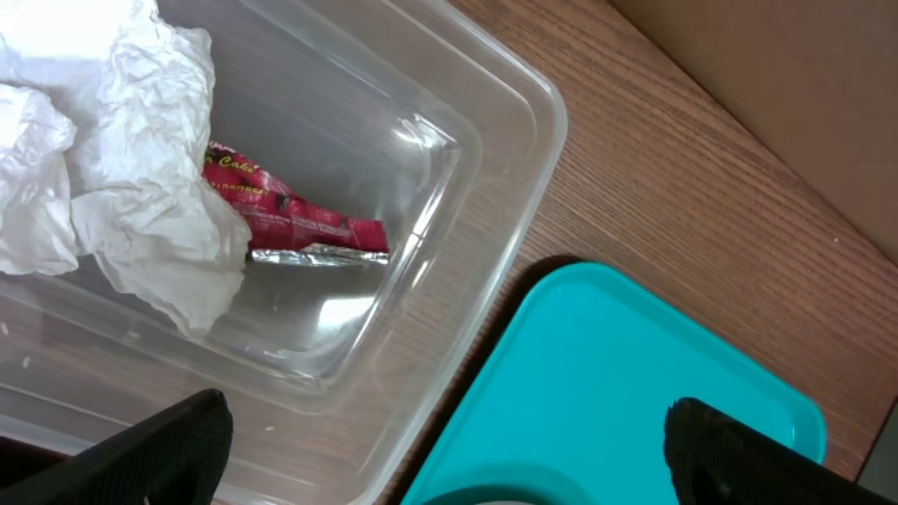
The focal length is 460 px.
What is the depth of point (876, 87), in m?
0.237
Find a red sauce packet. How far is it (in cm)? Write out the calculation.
Location: (303, 236)
Edges: (269, 262), (301, 197)
Span in the image = sqrt((301 - 269)^2 + (262 - 197)^2) = 72 px
Physical span: about 3.4 cm
Distance = focal length * physical span / span in the image = 460 * 3.4 / 72 = 21.7 cm
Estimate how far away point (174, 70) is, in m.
0.186
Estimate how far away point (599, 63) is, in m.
0.289
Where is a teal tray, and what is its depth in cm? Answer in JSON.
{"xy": [550, 441], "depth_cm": 31.0}
